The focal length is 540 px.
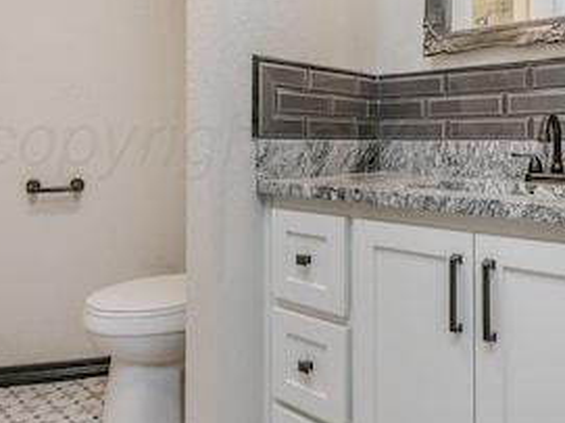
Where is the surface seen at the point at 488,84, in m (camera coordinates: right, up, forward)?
(0.58, 0.37, 1.52)

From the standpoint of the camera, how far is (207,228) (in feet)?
4.24

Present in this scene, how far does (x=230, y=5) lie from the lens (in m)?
1.22

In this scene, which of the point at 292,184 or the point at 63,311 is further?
the point at 63,311

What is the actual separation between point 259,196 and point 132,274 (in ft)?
3.93

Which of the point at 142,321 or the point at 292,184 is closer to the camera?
the point at 292,184

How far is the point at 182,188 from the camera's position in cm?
241

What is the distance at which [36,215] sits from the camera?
2.22m

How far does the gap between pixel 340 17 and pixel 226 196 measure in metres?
0.69

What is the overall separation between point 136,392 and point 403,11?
1.47 m

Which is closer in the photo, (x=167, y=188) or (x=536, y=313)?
(x=536, y=313)

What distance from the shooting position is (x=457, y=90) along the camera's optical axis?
62.2 inches

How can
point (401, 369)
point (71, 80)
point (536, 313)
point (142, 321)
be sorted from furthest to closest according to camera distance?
point (71, 80) → point (142, 321) → point (401, 369) → point (536, 313)

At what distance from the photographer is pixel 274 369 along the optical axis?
1.39 m

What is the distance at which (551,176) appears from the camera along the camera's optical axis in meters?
1.30

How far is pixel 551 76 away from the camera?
140 cm

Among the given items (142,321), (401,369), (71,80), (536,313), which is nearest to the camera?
(536,313)

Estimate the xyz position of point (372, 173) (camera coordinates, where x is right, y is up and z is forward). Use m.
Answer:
(0.27, 0.13, 1.70)

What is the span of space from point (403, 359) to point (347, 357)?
0.14 meters

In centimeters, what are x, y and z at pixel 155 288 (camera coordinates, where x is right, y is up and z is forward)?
(-43, -25, 188)

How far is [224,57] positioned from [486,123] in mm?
780

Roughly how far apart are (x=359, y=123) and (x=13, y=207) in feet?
4.73

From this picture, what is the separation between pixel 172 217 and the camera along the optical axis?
2.40 meters
